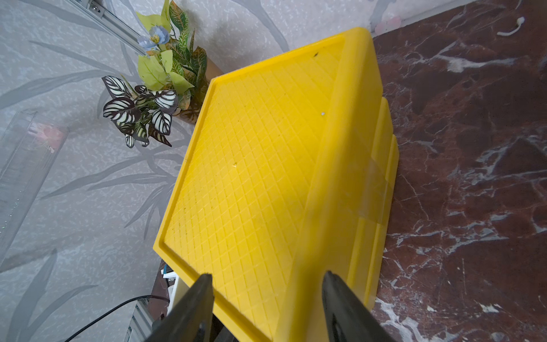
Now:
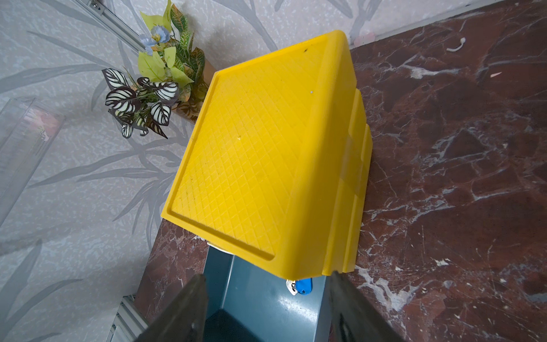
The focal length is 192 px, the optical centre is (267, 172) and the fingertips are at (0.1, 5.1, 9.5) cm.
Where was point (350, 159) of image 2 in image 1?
[372, 187]
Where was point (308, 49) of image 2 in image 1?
[320, 52]
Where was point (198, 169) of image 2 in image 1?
[191, 197]
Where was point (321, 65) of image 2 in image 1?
[335, 78]
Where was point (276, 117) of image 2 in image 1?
[278, 144]
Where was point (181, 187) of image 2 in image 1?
[174, 215]
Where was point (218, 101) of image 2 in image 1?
[214, 115]
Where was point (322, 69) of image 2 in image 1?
[336, 84]
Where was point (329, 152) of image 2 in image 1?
[346, 195]
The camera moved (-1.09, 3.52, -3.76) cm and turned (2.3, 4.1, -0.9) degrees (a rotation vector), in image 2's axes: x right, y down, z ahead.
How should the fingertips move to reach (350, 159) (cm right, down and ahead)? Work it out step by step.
Match in image 1: (372, 187)
Lens distortion: small
Without the rotation = (372, 187) rotated by (-2.3, -4.1, 0.9) degrees = (355, 196)
Disparity in y = 196 - 159 = 37 px
Pixels from centre = 196 - 172 = 24 px
Depth = (focal length * move down - pixels from centre * move ahead) / disparity = (192 * 3.52 - 24 * (-3.76)) / 37 = (675.84 - (-90.24)) / 37 = 766.08 / 37 = 20.7 cm
Right of the camera = (x - centre x) * depth / focal length = (350 - 267) * 20.7 / 192 = 8.9 cm
Down from the camera = (y - centre y) * depth / focal length = (159 - 172) * 20.7 / 192 = -1.4 cm
From the fingertips = (right, down, depth) - fingertips = (8.9, -1.4, 20.7) - (0.1, 5.1, 9.5) = (8.8, -6.5, 11.2) cm
Between the fingers? no
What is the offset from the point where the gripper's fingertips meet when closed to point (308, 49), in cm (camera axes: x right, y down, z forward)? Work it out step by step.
Match in image 1: (320, 52)
Lens distortion: small, but non-square pixels can throw off triangulation
Estimated depth ~ 19.0 cm
Right of the camera ~ 4.1 cm
Down from the camera ~ -11.4 cm
From the fingertips = (right, down, depth) - fingertips = (4.1, -11.4, 19.0) - (0.1, 5.1, 9.5) = (4.0, -16.5, 9.5) cm
Between the fingers? no
